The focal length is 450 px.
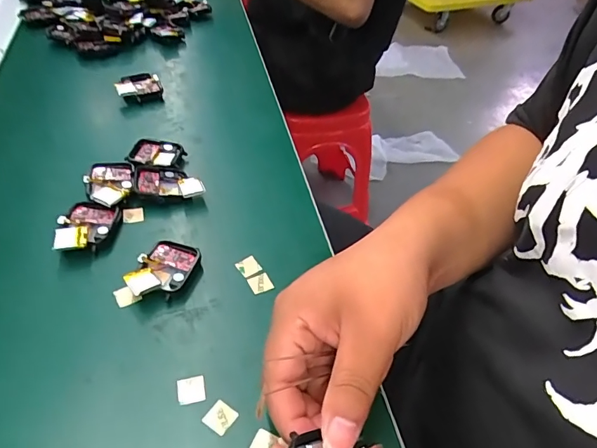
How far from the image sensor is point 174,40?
602 mm

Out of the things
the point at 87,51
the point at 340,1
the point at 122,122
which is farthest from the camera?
the point at 340,1

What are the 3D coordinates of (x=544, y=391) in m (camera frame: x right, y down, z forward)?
(0.122, 0.083, 0.215)

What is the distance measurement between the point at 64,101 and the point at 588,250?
49.3 cm

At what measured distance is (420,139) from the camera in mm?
1757

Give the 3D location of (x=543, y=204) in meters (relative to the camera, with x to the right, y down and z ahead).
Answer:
(0.140, -0.011, 0.247)

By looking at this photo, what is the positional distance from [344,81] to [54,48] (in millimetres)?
641

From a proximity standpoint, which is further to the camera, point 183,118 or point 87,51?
point 87,51

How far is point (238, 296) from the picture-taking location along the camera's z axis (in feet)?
1.068

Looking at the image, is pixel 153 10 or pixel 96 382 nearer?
pixel 96 382

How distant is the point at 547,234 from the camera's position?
242mm

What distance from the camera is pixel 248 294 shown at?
328 millimetres

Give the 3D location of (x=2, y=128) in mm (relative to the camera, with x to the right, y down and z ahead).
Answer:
(-284, -92, 447)

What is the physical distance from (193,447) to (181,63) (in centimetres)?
45.5

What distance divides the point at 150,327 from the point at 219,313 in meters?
0.045

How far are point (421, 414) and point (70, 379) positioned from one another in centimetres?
23.3

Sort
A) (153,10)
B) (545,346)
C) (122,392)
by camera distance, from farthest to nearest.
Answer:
1. (153,10)
2. (122,392)
3. (545,346)

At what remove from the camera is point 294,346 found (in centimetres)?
23.2

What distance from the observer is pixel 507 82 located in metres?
2.493

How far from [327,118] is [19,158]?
77.9cm

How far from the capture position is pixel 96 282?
1.063ft

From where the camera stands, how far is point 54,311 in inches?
12.16

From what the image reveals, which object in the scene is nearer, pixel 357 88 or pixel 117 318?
pixel 117 318
